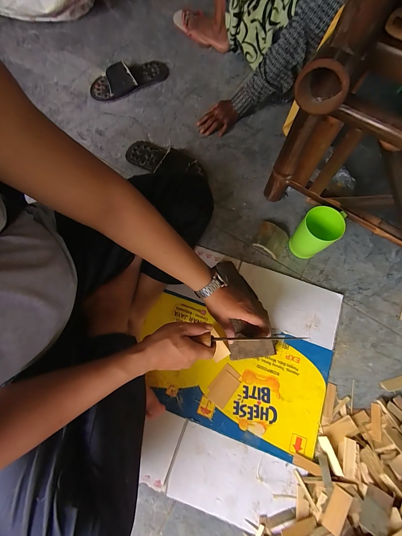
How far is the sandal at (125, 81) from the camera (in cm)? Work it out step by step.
Edge pixels: (90, 94), (165, 64)
Real size ≈ 28.6 cm
Apparent size = √((165 - 90)² + (94 - 64)²) = 81 px
Focal length ≈ 240 px
Distance from the camera = focal length × real size / apparent size = 240 × 28.6 / 81 = 84.7 cm
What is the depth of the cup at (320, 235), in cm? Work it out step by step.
Edge pixels: (334, 208), (300, 258)
Real size ≈ 15.2 cm
Apparent size = √((334 - 300)² + (258 - 208)²) = 60 px
Distance from the camera = focal length × real size / apparent size = 240 × 15.2 / 60 = 60.8 cm
